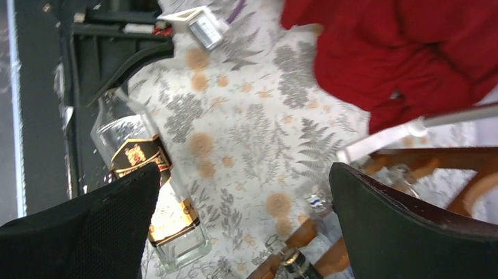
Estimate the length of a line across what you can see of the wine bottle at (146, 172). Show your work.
Actual size ≈ 22.0 cm
Opposite edges: (103, 95), (196, 259)
Size in the image = √((196 - 103)² + (259 - 95)²) = 189 px
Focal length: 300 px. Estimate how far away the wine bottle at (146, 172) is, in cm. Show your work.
Distance = focal length · actual size / size in the image = 300 · 22.0 / 189 = 34.9 cm
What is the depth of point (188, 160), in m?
0.496
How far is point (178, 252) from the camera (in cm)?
34.7
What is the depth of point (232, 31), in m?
0.530
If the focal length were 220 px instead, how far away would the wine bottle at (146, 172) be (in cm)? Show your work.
Distance = focal length · actual size / size in the image = 220 · 22.0 / 189 = 25.6 cm
